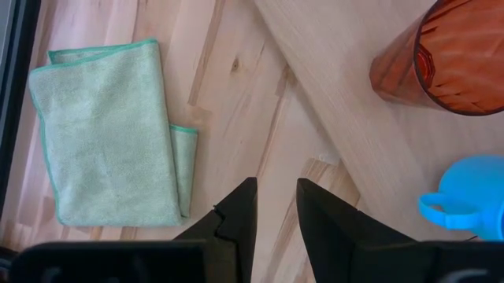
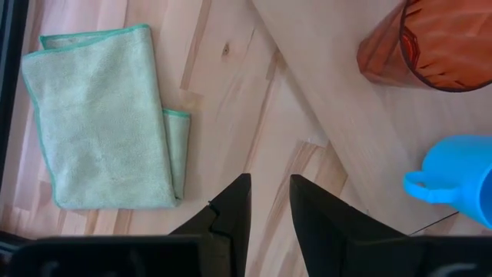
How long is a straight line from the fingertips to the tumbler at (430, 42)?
9.9 in

